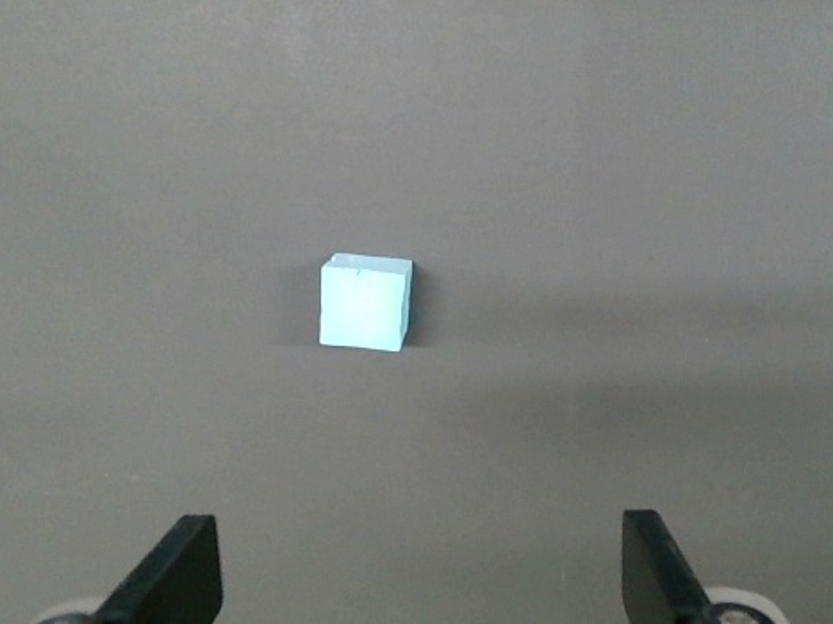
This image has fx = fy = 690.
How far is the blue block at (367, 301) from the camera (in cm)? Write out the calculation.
Actual size ≈ 6.4 cm
Opposite edges: (321, 298), (408, 305)
Apparent size = √((408 - 321)² + (305 - 298)²) = 87 px
Distance from the camera = focal length · actual size / apparent size = 690 · 6.4 / 87 = 50.8 cm
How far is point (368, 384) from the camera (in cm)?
58.5
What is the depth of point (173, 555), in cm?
13.1
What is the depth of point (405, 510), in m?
0.612
